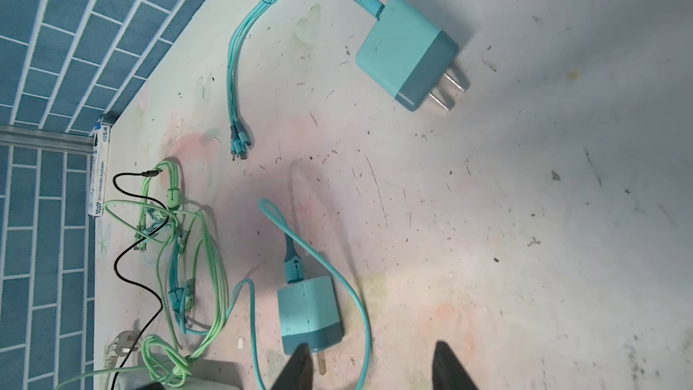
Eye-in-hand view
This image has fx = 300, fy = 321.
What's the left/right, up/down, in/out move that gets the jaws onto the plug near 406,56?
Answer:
Right by 2.3 cm, up by 7.4 cm, forward by 11.4 cm.
